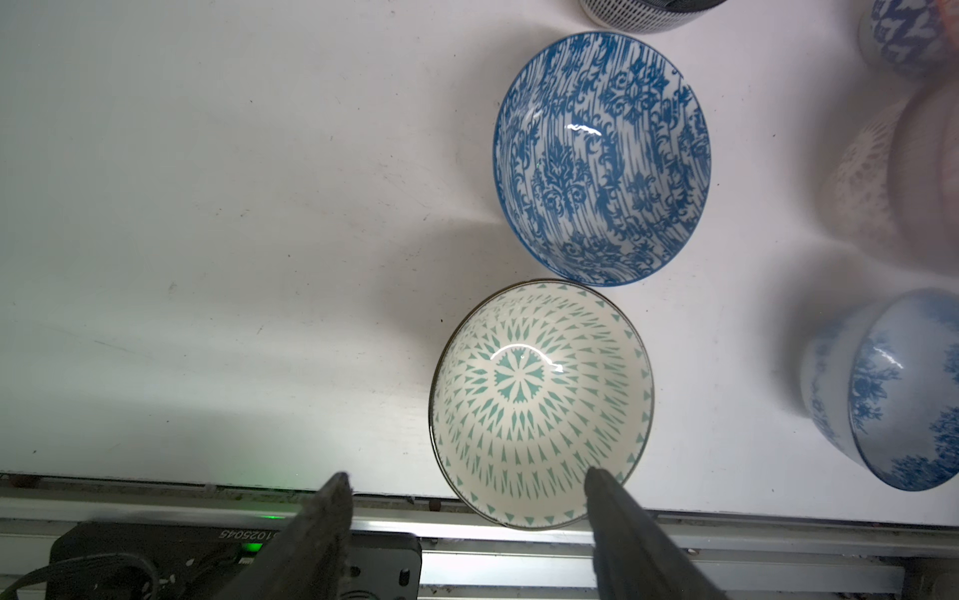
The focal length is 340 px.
| TCP centering move for the blue-white floral bowl located at 603,156 | 8.2 centimetres to the right, 6.6 centimetres up |
| the blue-white floral bowl located at 603,156 camera depth | 21.3 centimetres |
| the white lattice bowl located at 540,401 lateral position vs fingertips | 4.4 centimetres to the right |
| the white lattice bowl located at 540,401 depth along approach from the fingertips | 10.6 centimetres |
